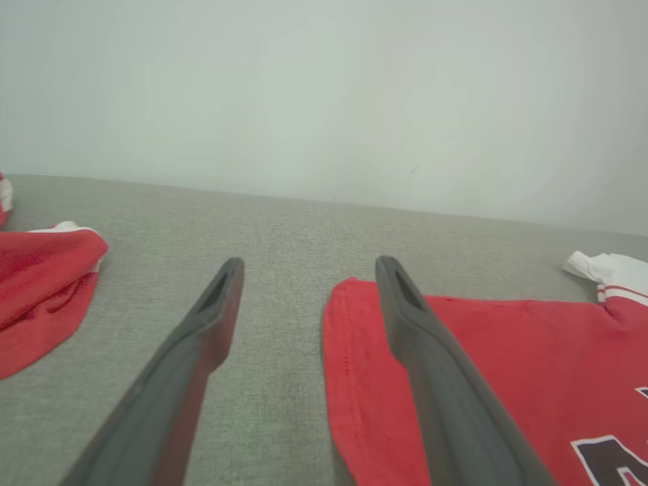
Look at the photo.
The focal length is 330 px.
Query: Point column 87, row 196 vs the garment @ column 523, row 364: is the first one nearer the camera? (Y/N)
Result: N
Query: Which is further into the scene, point column 596, row 195 or point column 290, row 202?
Result: Point column 596, row 195.
Query: What's the range from the camera to point column 279, row 46, in millimeters?
Result: Roughly 423 millimetres from the viewpoint.
Query: What's the camera's distance to point column 188, row 228, in millimeters?
Result: Roughly 276 millimetres from the viewpoint.
